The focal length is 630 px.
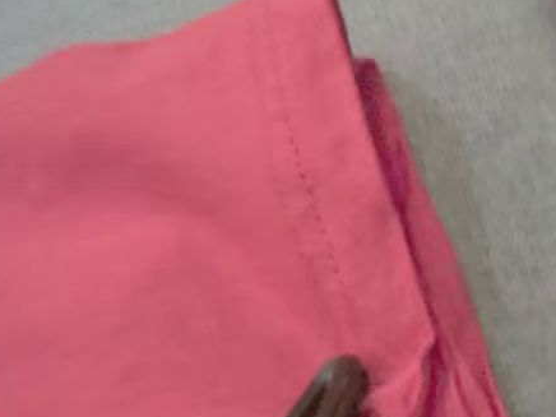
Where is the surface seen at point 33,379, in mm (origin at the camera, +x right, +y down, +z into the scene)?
(-44, 32, 131)

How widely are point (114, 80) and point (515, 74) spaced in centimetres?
8.7

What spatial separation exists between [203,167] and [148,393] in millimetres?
45

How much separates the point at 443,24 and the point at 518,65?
28mm

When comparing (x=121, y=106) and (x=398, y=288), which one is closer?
(x=398, y=288)

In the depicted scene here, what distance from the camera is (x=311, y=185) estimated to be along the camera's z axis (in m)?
0.124

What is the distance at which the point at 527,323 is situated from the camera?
10.2cm

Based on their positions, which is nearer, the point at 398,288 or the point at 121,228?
the point at 398,288

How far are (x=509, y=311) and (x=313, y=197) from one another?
42 mm

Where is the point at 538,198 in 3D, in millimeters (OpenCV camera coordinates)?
(50, -3, 118)

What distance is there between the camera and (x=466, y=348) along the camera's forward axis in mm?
102

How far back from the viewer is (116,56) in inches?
6.31

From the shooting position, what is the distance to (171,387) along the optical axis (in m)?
0.118

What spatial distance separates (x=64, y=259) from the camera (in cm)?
14.6

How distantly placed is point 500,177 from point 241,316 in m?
0.058

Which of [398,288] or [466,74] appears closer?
[398,288]

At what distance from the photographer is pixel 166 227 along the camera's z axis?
13.9 cm

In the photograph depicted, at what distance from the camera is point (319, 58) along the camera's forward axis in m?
0.138

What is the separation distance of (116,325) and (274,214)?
0.036 metres

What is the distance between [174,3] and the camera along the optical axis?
0.214 m

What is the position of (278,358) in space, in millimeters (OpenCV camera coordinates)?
(0, 26, 113)
